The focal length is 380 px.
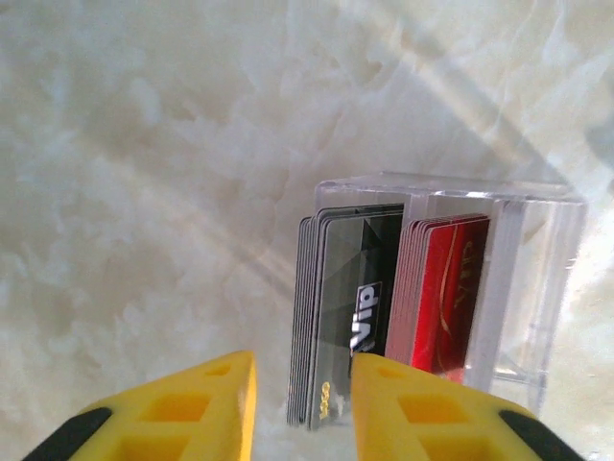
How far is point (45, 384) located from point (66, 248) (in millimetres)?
107

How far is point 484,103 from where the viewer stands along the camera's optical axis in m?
0.18

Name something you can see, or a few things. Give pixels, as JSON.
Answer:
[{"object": "clear tray", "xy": [549, 289]}]

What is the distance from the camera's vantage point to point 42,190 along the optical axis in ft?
0.77

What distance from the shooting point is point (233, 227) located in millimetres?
215

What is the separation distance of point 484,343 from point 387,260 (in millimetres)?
48

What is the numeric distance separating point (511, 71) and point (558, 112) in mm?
29

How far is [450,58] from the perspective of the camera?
6.99 inches

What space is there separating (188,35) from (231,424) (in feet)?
0.65

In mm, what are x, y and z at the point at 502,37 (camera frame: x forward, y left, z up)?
(172, -93, 90)

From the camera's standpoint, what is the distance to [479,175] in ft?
0.61

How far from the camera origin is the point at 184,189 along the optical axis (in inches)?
8.51

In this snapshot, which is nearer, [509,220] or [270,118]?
[509,220]

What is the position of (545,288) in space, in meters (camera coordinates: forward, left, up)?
(0.190, -0.125, -0.028)

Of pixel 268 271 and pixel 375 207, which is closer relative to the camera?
pixel 375 207

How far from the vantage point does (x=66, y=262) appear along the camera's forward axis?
242mm

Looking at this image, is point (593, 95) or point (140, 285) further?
point (140, 285)

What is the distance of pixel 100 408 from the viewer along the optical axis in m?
0.07
